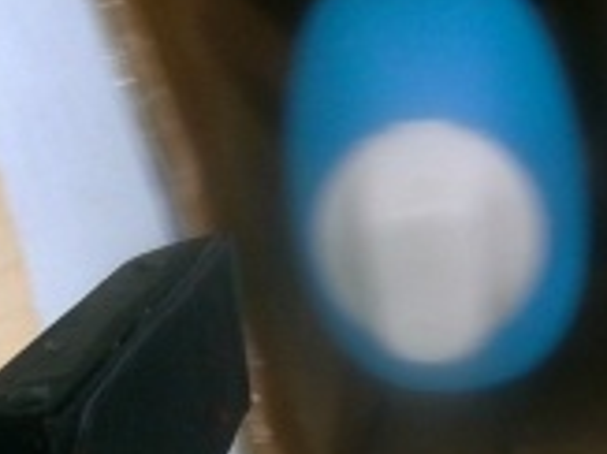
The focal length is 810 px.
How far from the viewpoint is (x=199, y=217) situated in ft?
0.525

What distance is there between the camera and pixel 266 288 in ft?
0.578

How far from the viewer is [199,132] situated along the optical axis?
168mm

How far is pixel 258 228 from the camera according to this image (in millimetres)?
184

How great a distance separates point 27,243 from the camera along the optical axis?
36.3cm

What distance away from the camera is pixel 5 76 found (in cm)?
35.0

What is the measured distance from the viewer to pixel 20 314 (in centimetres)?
37.6
